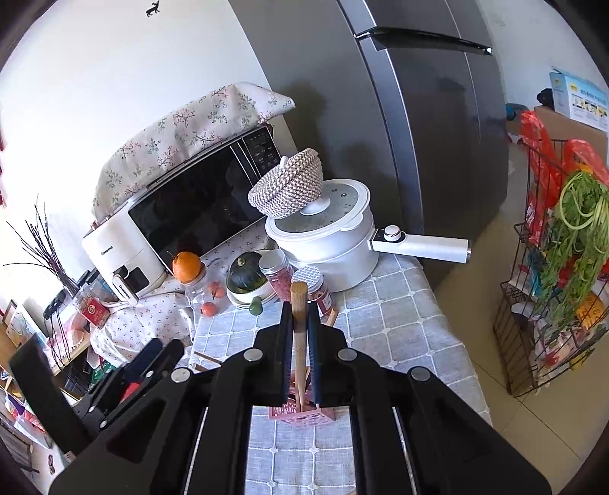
- closest to cam between the single chopstick near (x=299, y=328) and pixel (x=227, y=180)? Reply in plain English.
- Should be the single chopstick near (x=299, y=328).
- pixel (x=191, y=67) or pixel (x=488, y=220) nearer to camera
Reply in plain English.
- Pixel (x=191, y=67), by the look of it.
- How far is pixel (x=470, y=165) from me, looking through this camera? Reply in plain English.
- It's about 56.1 cm away.
